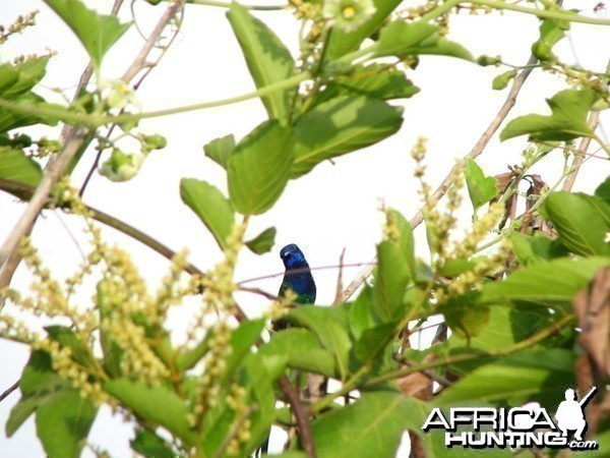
From the lens, the thin twig seen at <448, 176> is about 126.6 cm away.
In this image, the depth of the spot at pixel <99, 30> is roughly 79.3 cm.
Seen from the camera, the spot at pixel <401, 263> lies at a depth of 74.2 cm.
The spot at pixel <39, 361> has a depth from the camera of 77.7 cm.
The spot at pixel <331, 134> sits 78.6 cm from the camera.
